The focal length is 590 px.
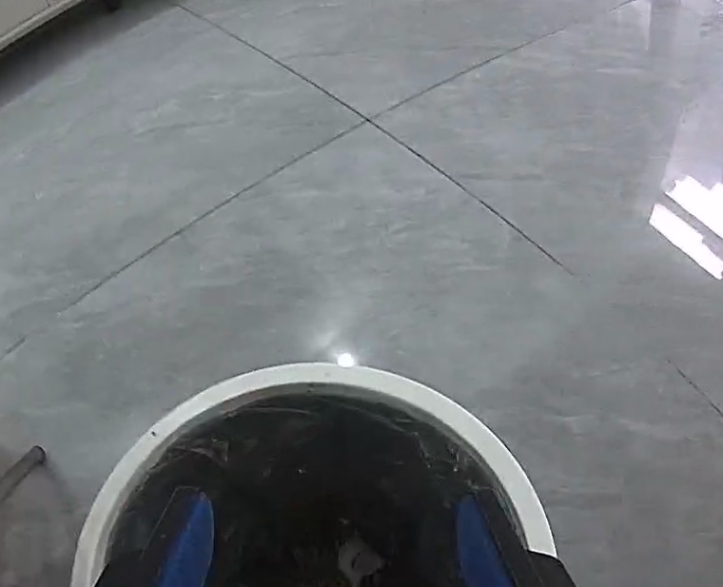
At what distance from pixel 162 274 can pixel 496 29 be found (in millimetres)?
778

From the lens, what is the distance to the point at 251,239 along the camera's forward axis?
2.582 feet

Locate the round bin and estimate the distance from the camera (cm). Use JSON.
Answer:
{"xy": [521, 483], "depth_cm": 28.6}

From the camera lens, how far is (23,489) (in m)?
0.601

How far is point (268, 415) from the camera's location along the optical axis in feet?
1.134

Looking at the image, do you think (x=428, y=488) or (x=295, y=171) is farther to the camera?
(x=295, y=171)

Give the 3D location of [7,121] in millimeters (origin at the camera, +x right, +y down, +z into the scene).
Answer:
(-810, -422, 1138)

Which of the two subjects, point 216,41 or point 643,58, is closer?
point 643,58

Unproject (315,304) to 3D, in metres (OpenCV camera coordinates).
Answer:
(-0.056, 0.014, 0.708)

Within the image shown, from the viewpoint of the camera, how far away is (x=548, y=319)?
65.5 cm

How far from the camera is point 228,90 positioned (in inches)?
40.20

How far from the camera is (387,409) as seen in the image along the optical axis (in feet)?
1.081

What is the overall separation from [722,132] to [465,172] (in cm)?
46.9

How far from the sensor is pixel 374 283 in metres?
0.715

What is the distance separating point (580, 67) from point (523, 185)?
0.351 m

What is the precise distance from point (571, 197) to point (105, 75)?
1.002 meters

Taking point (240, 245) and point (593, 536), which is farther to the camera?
point (240, 245)

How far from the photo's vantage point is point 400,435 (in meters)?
0.341
